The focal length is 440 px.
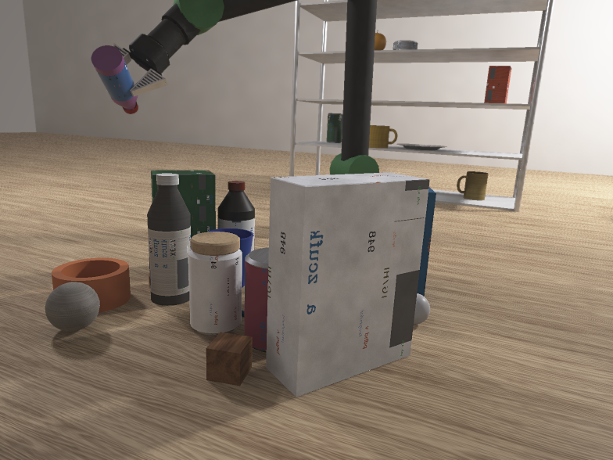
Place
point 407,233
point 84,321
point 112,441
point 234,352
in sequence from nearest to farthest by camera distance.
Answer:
1. point 112,441
2. point 234,352
3. point 407,233
4. point 84,321

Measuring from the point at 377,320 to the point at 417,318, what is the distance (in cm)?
13.3

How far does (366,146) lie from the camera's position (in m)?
1.050

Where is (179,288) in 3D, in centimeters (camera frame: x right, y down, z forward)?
(-18.3, 8.4, 63.1)

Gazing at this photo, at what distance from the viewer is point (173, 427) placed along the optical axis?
0.386 meters

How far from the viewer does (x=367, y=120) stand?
1.034 metres

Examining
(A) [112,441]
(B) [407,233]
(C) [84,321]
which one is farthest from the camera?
(C) [84,321]

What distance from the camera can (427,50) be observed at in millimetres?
1484

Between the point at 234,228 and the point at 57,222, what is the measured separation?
58.5cm

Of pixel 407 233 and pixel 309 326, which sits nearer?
pixel 309 326

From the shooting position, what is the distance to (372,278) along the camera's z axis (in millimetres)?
458

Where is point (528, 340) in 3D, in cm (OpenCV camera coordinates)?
(28.9, 14.5, 57.5)

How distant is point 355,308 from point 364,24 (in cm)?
75.0

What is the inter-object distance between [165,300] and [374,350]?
31.4 cm

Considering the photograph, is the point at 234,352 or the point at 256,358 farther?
the point at 256,358

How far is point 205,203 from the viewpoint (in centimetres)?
74.0

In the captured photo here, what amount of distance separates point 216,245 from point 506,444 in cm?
35.5

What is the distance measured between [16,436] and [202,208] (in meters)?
0.434

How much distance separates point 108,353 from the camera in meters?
0.499

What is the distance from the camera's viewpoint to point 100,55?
2.484ft

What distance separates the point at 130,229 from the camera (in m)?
1.030

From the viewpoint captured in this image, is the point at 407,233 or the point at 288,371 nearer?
the point at 288,371

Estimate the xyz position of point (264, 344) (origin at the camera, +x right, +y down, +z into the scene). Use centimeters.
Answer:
(-4.9, 13.3, 51.0)
